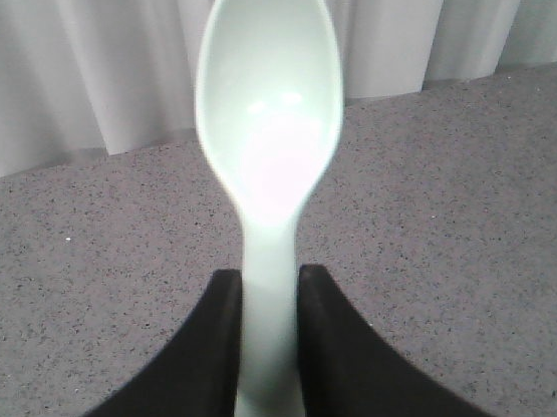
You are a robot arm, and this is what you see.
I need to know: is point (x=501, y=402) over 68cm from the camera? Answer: No.
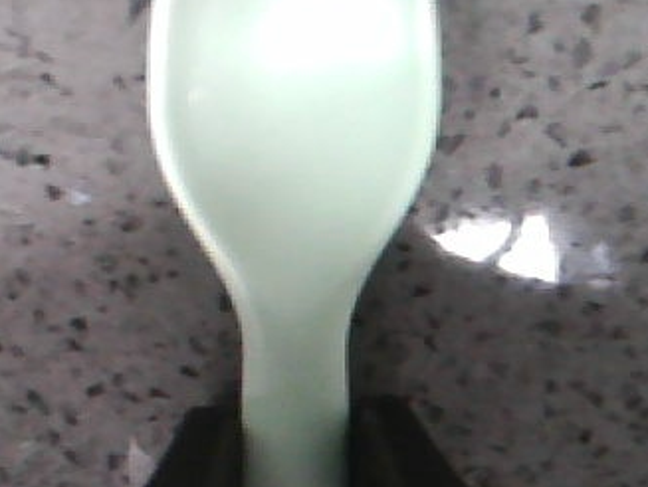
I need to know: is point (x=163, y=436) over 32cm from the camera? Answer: No.
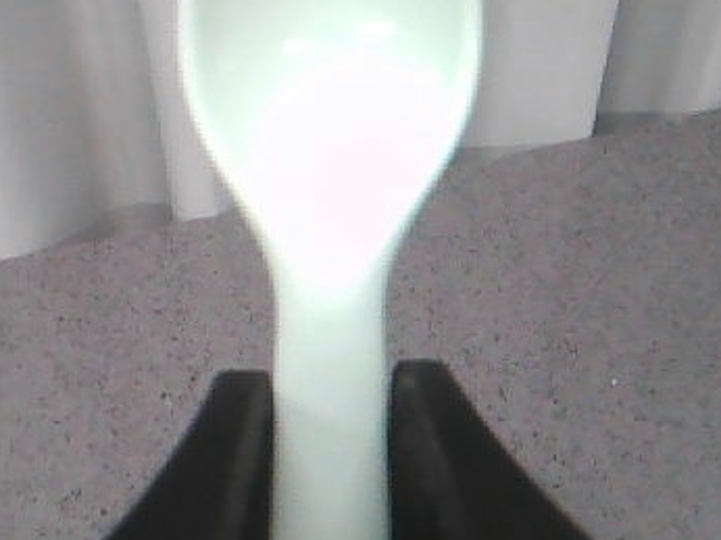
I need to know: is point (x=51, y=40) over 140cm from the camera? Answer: No.
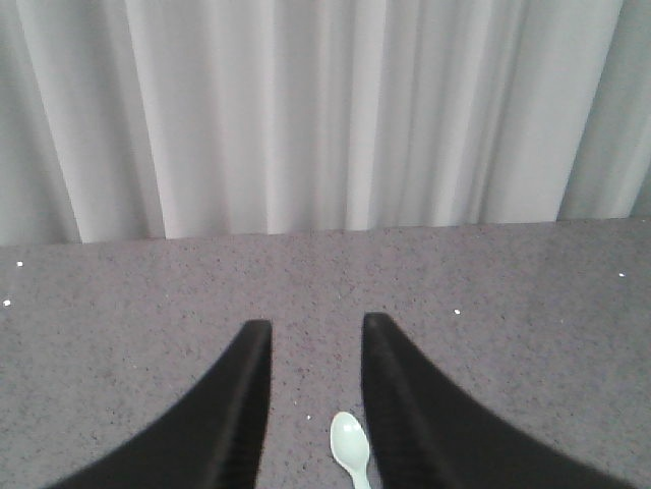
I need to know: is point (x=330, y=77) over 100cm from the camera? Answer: No.
